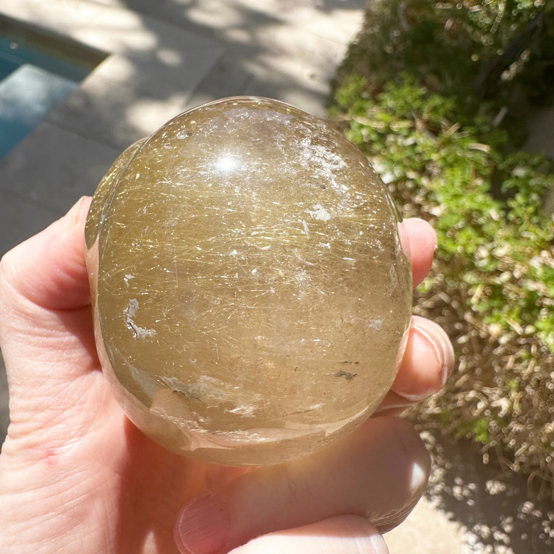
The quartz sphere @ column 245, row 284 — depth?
16.5 cm
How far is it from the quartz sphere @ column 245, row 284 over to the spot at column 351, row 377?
2.6 cm
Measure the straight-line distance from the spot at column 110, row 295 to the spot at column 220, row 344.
2.3 cm
